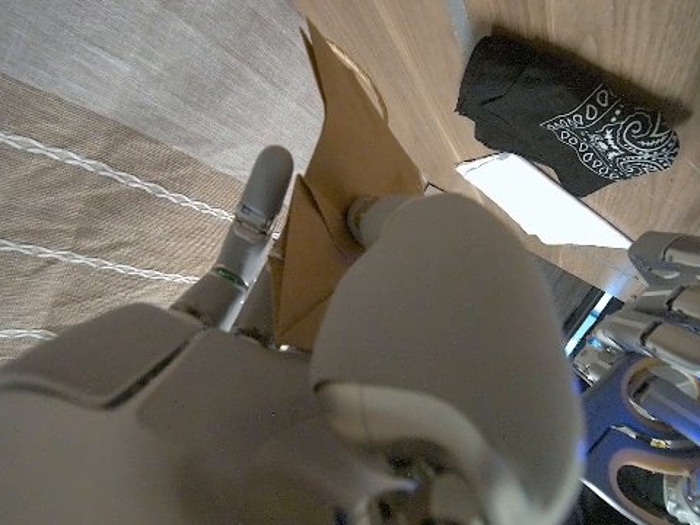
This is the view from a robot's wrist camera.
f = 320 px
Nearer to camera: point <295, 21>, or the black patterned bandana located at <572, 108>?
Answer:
black patterned bandana located at <572, 108>
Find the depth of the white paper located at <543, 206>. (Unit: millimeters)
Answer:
490
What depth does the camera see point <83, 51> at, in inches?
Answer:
12.9
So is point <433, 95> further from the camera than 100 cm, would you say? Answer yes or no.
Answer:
no
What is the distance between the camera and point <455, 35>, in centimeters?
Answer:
29.3
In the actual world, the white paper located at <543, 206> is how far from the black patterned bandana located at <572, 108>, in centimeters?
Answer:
28.3
